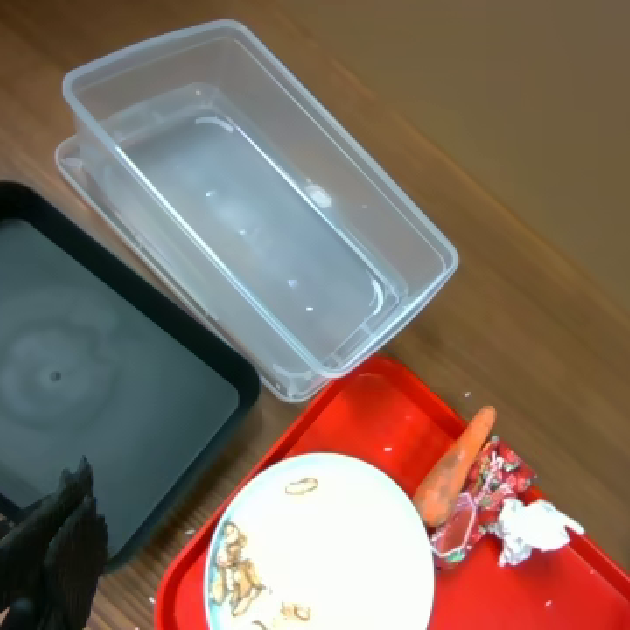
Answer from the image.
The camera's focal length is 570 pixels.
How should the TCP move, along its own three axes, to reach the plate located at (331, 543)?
Left 0.036 m, down 0.295 m and forward 0.261 m
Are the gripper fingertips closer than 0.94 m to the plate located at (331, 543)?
Yes
